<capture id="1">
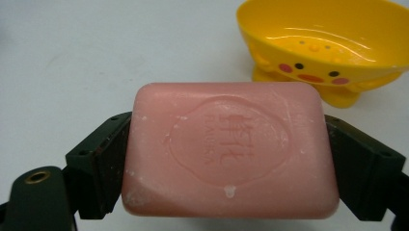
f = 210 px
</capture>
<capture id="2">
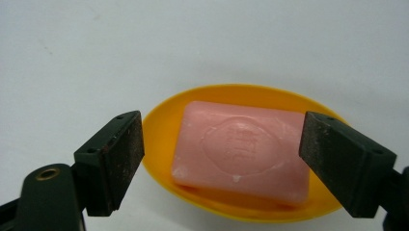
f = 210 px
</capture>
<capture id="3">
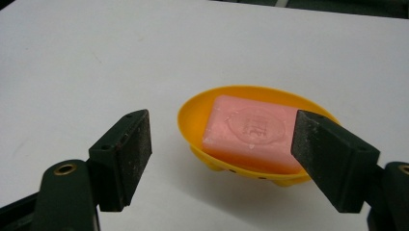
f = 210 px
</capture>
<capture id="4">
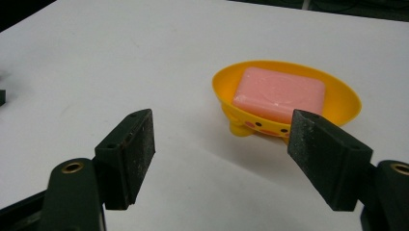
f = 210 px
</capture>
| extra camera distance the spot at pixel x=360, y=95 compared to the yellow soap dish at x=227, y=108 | 5 cm |
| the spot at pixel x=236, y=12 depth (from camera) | 38 cm |
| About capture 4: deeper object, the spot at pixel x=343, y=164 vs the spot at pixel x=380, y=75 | the spot at pixel x=380, y=75 |
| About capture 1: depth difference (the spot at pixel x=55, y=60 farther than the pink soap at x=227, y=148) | 16 cm |
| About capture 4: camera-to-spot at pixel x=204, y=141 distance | 23 cm |
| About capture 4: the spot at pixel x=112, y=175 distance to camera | 7 cm |
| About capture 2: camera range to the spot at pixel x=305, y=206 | 11 cm |
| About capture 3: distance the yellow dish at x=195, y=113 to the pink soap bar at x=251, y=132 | 5 cm |
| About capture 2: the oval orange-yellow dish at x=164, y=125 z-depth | 14 cm |
